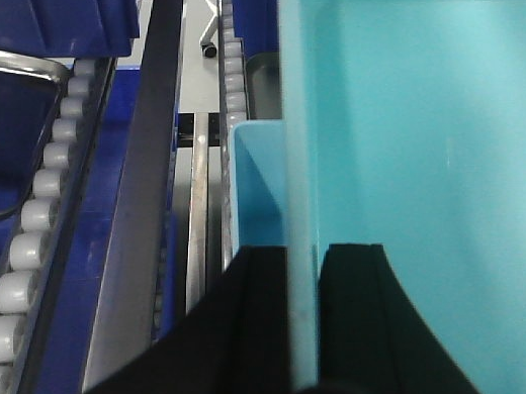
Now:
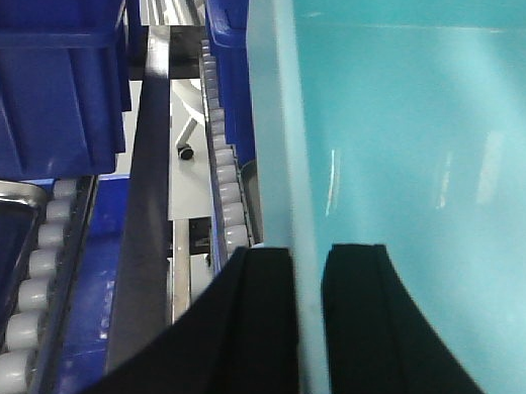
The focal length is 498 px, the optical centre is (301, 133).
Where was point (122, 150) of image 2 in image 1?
[137, 35]
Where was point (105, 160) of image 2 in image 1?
[121, 43]
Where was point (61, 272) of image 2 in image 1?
[80, 138]
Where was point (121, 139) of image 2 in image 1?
[135, 25]
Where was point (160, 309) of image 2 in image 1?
[162, 173]
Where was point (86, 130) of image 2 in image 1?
[102, 13]
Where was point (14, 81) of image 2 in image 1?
out of view
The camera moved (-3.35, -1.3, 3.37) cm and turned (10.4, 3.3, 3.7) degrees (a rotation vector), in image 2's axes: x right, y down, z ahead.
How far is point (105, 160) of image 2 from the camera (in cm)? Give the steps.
Match in image 1: (121, 43)
Lens distortion: small
Without the rotation = (121, 43) rotated by (-10.4, -3.3, -3.7) degrees = (88, 146)
Parallax in x = 88 − 105 = -17 px
Pixels from centre = 88 − 301 = -213 px
Depth = (focal length × move right − pixels from centre × move ahead) ÷ parallax = (498 × (-3.35) − (-213) × 3.37) ÷ (-17) = (-1668.3 − (-717.81)) ÷ (-17) = -950.49 ÷ (-17) = 55.9 cm
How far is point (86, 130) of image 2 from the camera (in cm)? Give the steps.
Match in image 1: (102, 13)
Lens distortion: small
Without the rotation = (102, 13) rotated by (-10.4, -3.3, -3.7) degrees = (69, 118)
Parallax in x = 69 − 86 = -17 px
Pixels from centre = 69 − 301 = -232 px
Depth = (focal length × move right − pixels from centre × move ahead) ÷ parallax = (498 × (-3.35) − (-232) × 3.37) ÷ (-17) = (-1668.3 − (-781.84)) ÷ (-17) = -886.46 ÷ (-17) = 52.1 cm
